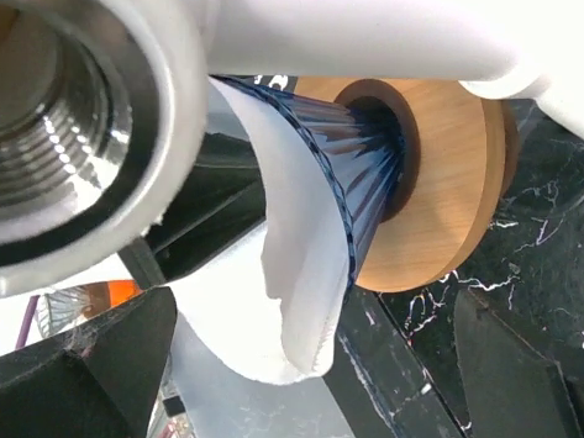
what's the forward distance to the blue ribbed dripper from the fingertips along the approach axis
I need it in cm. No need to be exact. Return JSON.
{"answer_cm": 7}

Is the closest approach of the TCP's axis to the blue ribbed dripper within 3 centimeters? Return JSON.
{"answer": true}

